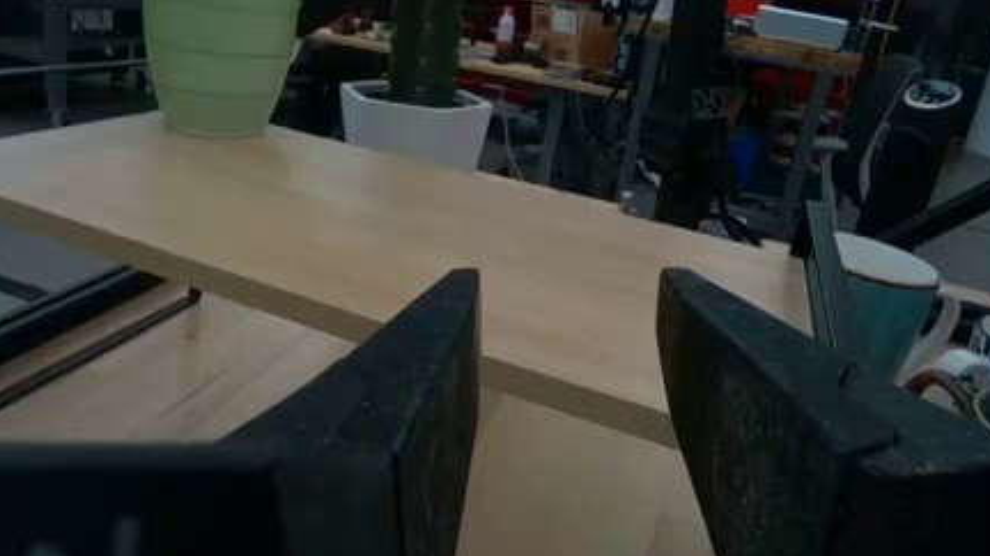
1. How far are the gripper fingertips from the light blue mug at (892, 279)?
0.443 m
